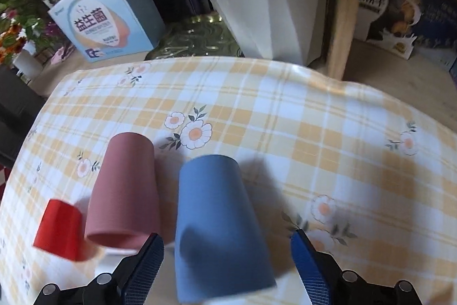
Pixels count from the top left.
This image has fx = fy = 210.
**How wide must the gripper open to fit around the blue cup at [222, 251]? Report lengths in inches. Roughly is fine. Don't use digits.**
two inches

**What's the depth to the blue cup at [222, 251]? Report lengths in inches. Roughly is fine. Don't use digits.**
five inches

